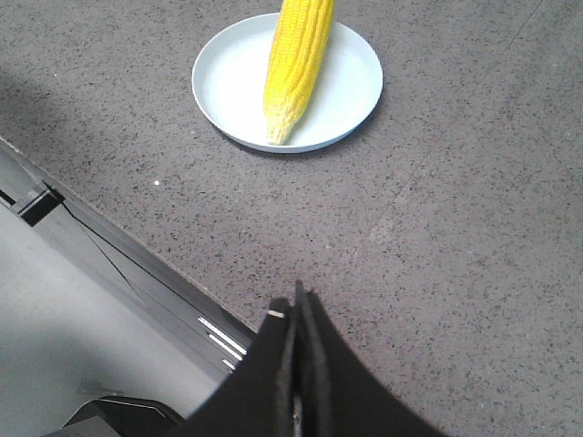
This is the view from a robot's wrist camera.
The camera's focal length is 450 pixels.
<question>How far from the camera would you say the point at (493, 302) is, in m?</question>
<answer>Around 0.338 meters.</answer>
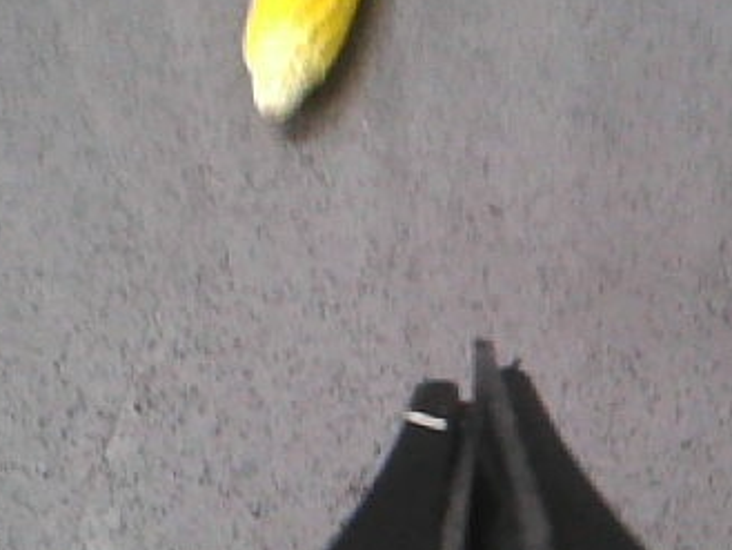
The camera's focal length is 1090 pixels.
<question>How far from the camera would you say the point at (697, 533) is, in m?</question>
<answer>Around 0.330 meters.</answer>
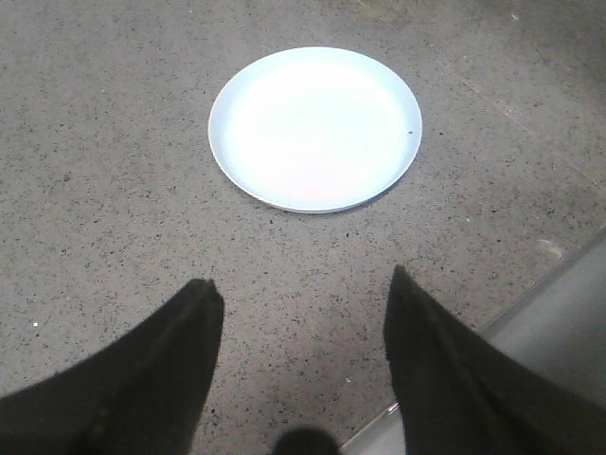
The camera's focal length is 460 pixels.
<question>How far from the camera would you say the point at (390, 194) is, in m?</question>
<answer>Around 0.382 meters.</answer>
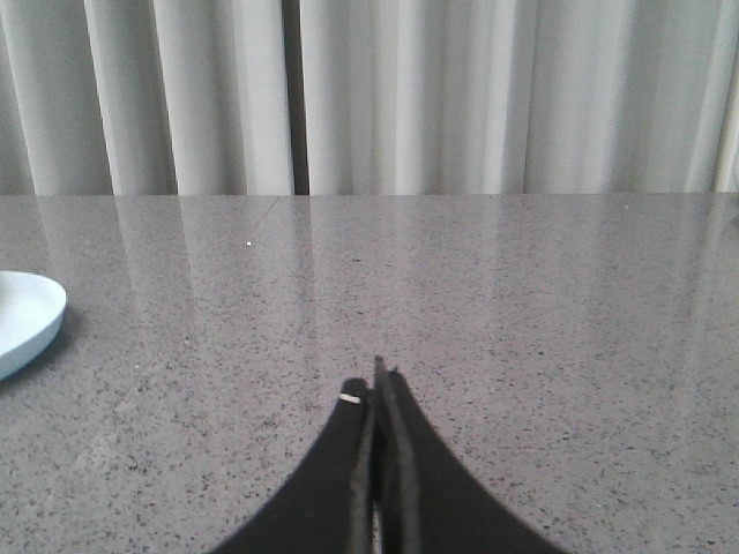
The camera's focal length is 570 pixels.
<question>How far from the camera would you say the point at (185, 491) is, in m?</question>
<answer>Around 0.243 meters.</answer>
